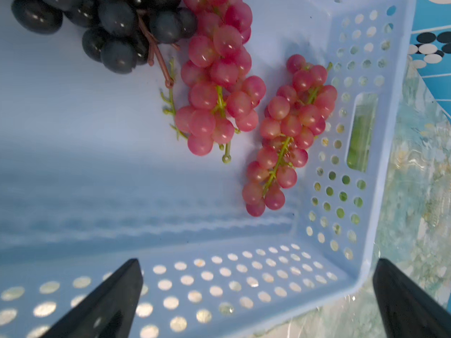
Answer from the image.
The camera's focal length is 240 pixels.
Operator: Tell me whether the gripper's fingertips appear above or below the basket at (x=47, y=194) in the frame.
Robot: below
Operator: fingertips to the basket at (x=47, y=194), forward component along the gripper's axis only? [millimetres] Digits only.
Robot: 54
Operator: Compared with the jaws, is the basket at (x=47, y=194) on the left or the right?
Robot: left
